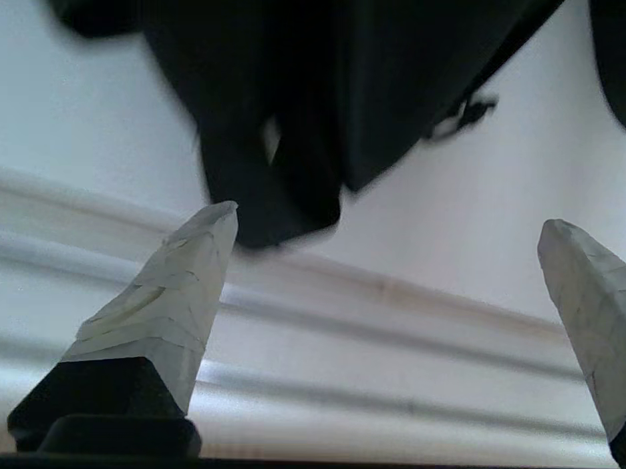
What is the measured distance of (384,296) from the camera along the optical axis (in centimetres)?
24.4

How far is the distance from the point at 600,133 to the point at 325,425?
0.28 meters

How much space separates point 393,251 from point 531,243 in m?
0.10

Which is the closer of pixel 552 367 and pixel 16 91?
pixel 16 91

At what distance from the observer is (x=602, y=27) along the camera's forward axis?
11.43 inches

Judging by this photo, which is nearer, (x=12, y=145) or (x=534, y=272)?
(x=12, y=145)

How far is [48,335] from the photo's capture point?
0.20 m

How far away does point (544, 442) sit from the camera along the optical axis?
0.908 feet

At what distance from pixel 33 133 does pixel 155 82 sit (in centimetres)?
5.6

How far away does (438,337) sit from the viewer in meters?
0.25

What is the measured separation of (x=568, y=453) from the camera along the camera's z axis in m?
0.28

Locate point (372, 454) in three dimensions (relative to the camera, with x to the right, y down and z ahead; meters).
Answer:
(0.034, 0.123, 0.237)

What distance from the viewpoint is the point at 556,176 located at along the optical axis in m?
0.28

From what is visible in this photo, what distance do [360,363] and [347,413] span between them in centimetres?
2.8

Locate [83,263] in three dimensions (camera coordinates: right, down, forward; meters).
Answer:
(-0.101, 0.013, 0.201)

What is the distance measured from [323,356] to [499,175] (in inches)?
6.21

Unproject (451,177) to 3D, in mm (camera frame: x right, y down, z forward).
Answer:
(84, -34, 257)

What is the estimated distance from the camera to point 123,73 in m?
0.21

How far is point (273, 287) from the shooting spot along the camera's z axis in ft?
0.74

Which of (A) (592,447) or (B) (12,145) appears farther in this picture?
(A) (592,447)

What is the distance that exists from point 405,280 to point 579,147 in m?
0.16
